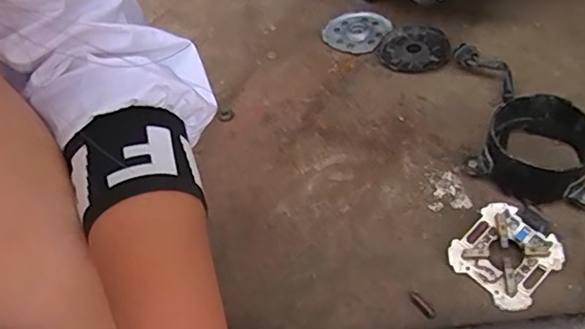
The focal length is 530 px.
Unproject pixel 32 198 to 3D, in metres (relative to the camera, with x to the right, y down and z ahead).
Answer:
(-0.123, 0.016, 0.255)

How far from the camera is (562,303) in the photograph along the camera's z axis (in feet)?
1.602

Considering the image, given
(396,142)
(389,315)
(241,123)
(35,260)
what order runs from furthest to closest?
1. (241,123)
2. (396,142)
3. (389,315)
4. (35,260)

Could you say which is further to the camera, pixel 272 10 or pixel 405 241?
pixel 272 10

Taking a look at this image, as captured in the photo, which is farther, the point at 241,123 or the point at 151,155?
the point at 241,123

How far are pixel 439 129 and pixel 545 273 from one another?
23.2 centimetres

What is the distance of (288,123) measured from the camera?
0.716m

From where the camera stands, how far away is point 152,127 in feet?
0.909

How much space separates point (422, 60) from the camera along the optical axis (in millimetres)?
757

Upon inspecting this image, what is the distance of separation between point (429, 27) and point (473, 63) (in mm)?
124

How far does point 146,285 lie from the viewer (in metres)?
0.227

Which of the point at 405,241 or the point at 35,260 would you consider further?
the point at 405,241

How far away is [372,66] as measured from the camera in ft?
2.526

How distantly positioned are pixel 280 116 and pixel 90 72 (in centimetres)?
45.9

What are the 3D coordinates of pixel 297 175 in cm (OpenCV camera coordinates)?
(0.6, 1.3, 65.4)

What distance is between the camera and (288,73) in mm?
785

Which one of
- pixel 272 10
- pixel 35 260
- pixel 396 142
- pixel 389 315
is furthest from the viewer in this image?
pixel 272 10

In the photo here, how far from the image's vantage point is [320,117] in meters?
0.714

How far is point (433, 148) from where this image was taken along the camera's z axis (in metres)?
0.645

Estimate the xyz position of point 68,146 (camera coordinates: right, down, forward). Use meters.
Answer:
(-0.115, -0.009, 0.275)

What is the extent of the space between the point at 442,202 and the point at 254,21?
46.8 cm

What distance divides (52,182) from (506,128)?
516mm
